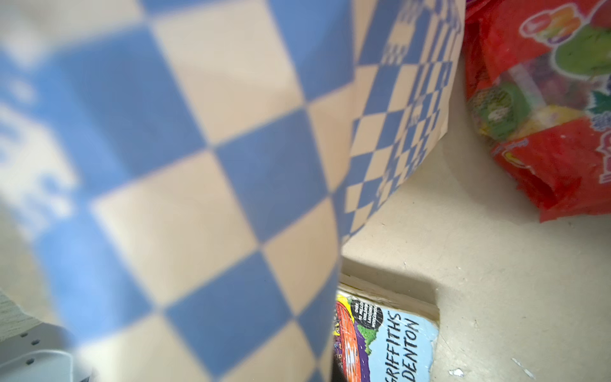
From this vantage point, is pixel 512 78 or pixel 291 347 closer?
pixel 291 347

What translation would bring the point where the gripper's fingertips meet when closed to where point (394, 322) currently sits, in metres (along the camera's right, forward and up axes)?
(0.086, 0.102, -0.064)

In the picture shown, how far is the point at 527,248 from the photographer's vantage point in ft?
0.591

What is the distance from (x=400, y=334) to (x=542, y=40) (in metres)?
0.236

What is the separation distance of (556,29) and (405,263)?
0.201 m

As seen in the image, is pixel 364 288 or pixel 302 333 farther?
pixel 364 288

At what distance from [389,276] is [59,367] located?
35.3 centimetres

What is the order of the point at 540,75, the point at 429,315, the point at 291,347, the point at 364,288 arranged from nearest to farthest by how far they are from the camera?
the point at 291,347 → the point at 540,75 → the point at 429,315 → the point at 364,288

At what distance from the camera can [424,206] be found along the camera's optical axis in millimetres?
219

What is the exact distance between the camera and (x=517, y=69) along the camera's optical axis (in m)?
0.152

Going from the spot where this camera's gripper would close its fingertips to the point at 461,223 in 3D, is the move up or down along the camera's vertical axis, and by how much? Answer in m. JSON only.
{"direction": "up", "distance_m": 0.019}

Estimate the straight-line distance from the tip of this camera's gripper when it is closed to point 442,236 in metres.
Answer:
0.181

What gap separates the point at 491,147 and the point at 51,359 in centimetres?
46.7

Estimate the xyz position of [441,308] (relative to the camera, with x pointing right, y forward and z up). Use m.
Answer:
(0.135, 0.208, -0.109)

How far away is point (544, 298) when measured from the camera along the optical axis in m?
0.174

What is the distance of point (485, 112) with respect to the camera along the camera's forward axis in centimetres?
17.5

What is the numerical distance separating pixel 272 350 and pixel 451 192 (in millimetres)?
215

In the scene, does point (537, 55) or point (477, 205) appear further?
point (477, 205)

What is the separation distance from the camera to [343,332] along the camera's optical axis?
0.737ft

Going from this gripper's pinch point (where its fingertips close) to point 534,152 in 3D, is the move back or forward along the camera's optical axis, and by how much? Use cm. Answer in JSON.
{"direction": "forward", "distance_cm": 5.4}

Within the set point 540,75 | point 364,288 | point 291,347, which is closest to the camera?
point 291,347

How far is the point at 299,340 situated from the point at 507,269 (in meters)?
0.214

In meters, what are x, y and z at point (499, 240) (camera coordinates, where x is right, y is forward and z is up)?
(0.174, 0.189, -0.043)

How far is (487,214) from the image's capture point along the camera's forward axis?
194mm

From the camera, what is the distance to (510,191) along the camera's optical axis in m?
0.187

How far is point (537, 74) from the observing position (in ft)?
0.478

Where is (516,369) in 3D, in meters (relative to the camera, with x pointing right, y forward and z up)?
(0.180, 0.180, -0.142)
